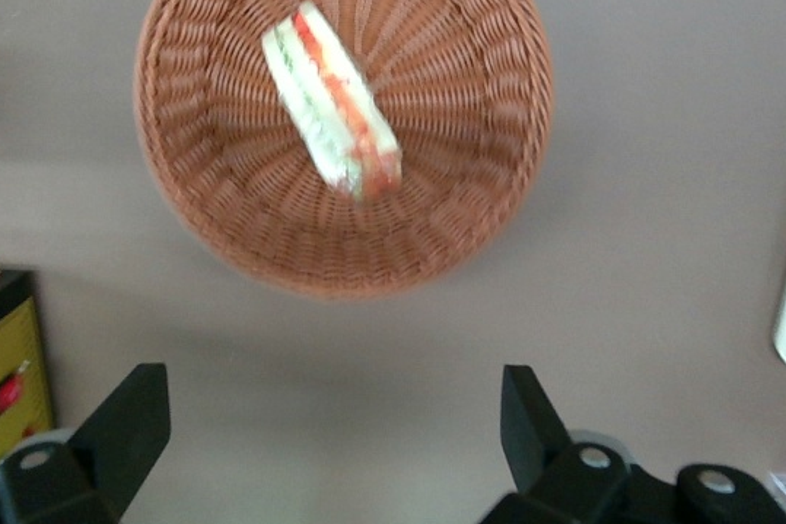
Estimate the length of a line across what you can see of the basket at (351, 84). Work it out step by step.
True size ≈ 29.1 cm
Edges: (153, 170), (534, 7)
Size in pixels = √((534 - 153)² + (170 - 7)²) = 414 px
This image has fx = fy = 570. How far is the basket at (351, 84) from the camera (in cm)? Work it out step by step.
Distance = focal length · true size / size in pixels = 570 · 29.1 / 414 = 40.1 cm
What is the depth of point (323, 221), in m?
0.47
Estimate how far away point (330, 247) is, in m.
0.46
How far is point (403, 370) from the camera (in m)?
0.52
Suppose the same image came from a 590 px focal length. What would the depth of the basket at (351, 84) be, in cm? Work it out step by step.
Distance = focal length · true size / size in pixels = 590 · 29.1 / 414 = 41.5 cm
